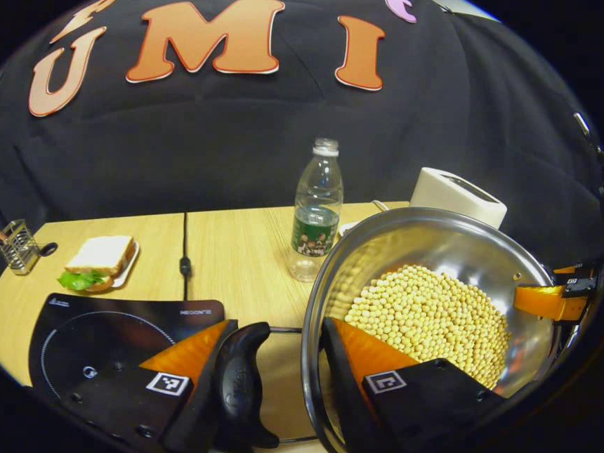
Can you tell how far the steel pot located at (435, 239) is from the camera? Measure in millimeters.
Relative to the camera, the steel pot located at (435, 239) sits at a depth of 219 mm.

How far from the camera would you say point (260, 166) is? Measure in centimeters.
From where the picture was taken, point (260, 166) is about 49.3 cm away.

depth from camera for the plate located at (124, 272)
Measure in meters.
Measured from the camera, the plate located at (124, 272) is 0.266 m away.

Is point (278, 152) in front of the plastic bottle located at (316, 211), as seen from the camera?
No.

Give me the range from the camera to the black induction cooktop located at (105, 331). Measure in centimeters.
The distance from the camera to the black induction cooktop located at (105, 331) is 14.8 cm.

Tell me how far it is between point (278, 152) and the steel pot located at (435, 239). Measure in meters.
The distance separating point (278, 152) and the steel pot located at (435, 239) is roughly 0.395 m.

